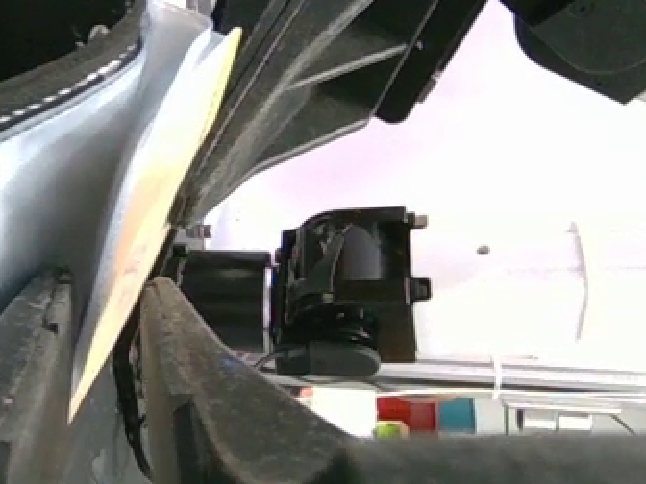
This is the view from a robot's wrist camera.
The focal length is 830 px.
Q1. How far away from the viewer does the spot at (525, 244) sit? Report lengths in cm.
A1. Around 47 cm.

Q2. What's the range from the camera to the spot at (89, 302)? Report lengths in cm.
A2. The depth is 14 cm.

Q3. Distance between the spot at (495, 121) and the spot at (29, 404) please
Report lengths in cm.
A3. 71 cm

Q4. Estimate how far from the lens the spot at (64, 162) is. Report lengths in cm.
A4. Its depth is about 13 cm.

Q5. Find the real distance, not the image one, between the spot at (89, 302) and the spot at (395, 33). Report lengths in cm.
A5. That's roughly 11 cm.

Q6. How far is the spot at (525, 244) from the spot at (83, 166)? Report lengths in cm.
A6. About 36 cm apart.

